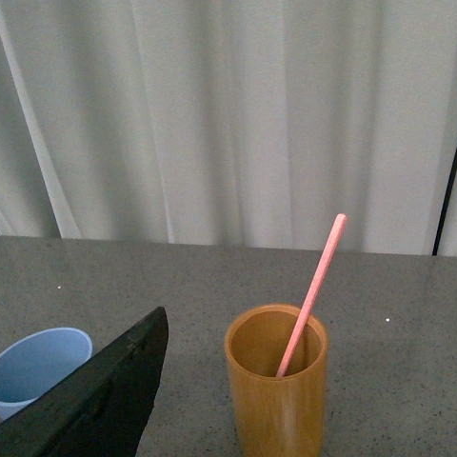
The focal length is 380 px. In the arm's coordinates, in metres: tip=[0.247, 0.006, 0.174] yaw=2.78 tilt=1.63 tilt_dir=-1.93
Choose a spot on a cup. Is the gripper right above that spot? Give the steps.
Cup: pixel (279, 411)
Spot straight below the gripper: below the picture
Error right in the picture: about -0.016 m
Error up in the picture: about 0.108 m
Picture right, in the arm's axes = (cos(yaw), sin(yaw)) = (cos(2.78), sin(2.78)) = (-0.935, 0.354)
Picture up, in the arm's axes = (-sin(yaw), cos(yaw)) = (-0.354, -0.935)
Move = error right * picture right + error up * picture up = -0.016 * (-0.935, 0.354) + 0.108 * (-0.354, -0.935) = (-0.023, -0.107) m
Goal = tip + move = (0.247, 0.006) + (-0.023, -0.107) = (0.224, -0.101) m
Distance to move = sqrt((-0.023)^2 + (-0.107)^2) = 0.109 m
Lined up (within 0.02 m)? 0.109 >= 0.02, so no
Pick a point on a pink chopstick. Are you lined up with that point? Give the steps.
Pink chopstick: pixel (340, 221)
Spot straight below the gripper: below the picture
Error right in the picture: about 0.030 m
Error up in the picture: about 0.172 m
Picture right, in the arm's axes = (cos(yaw), sin(yaw)) = (cos(2.78), sin(2.78)) = (-0.935, 0.354)
Picture up, in the arm's axes = (-sin(yaw), cos(yaw)) = (-0.354, -0.935)
Move = error right * picture right + error up * picture up = 0.030 * (-0.935, 0.354) + 0.172 * (-0.354, -0.935) = (-0.089, -0.150) m
Goal = tip + move = (0.247, 0.006) + (-0.089, -0.150) = (0.158, -0.144) m
Distance to move = sqrt((-0.089)^2 + (-0.150)^2) = 0.174 m
Lined up (within 0.02 m)? 0.174 >= 0.02, so no
